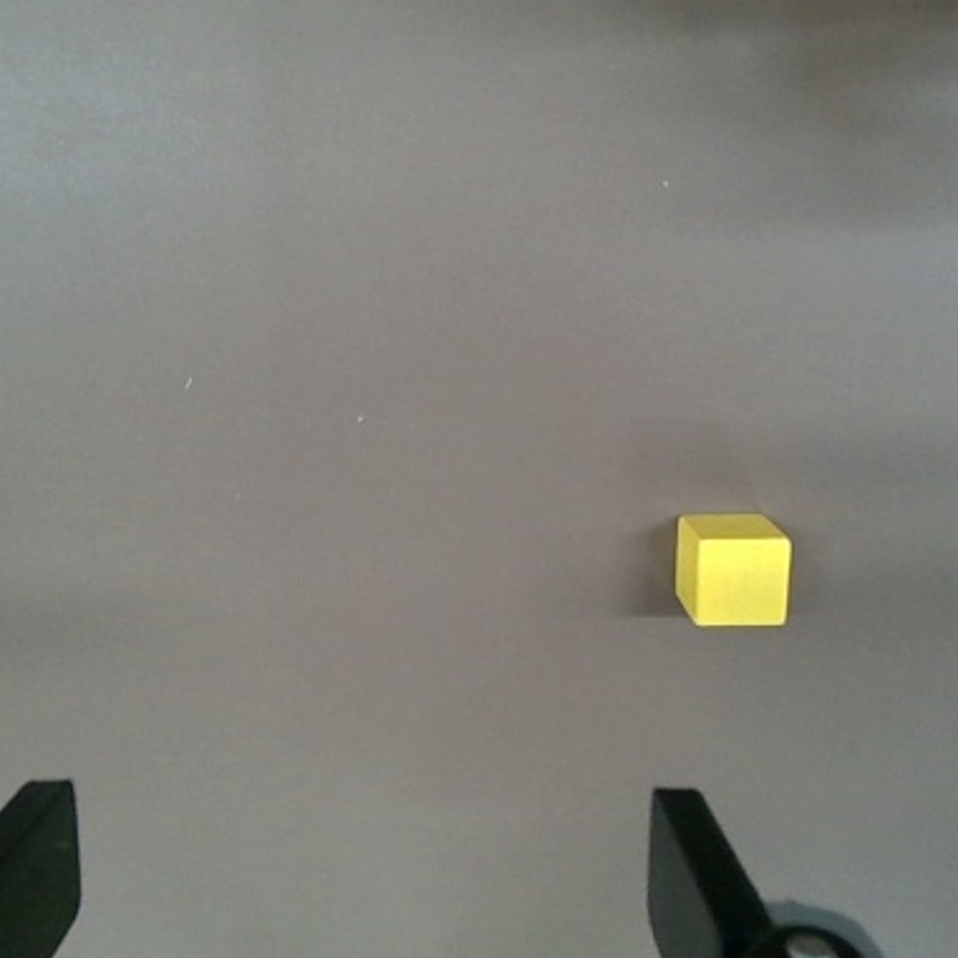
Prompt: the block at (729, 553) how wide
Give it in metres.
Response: I'd estimate 0.060 metres.

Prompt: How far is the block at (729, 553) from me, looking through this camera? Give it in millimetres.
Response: The block at (729, 553) sits about 521 millimetres away.

